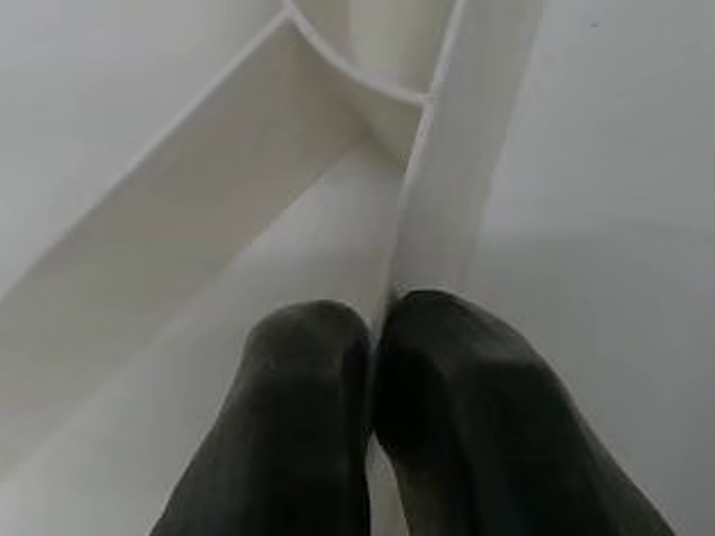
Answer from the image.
the surface at (132,169) range from camera	0.114 metres
lens-to-surface at (398,366) distance	0.087 metres
the surface at (616,232) ↔ the surface at (132,169) distance	0.062 metres
straight-line distance the surface at (421,146) to the surface at (10,514)	0.086 metres
